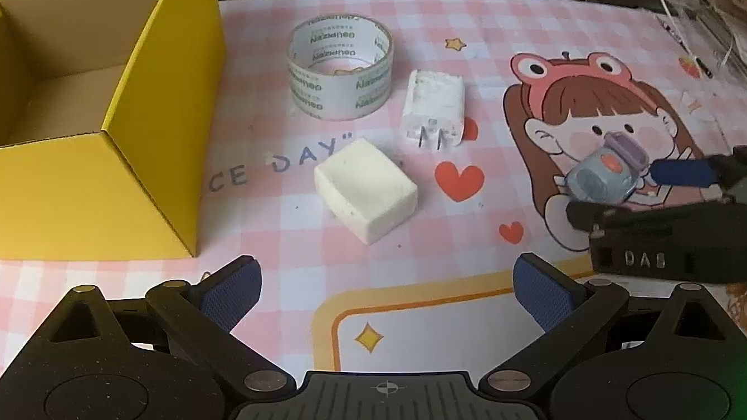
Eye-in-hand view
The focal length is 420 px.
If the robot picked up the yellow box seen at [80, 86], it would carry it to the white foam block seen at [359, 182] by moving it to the right in the frame.
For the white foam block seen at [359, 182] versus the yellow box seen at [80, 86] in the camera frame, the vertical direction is down.
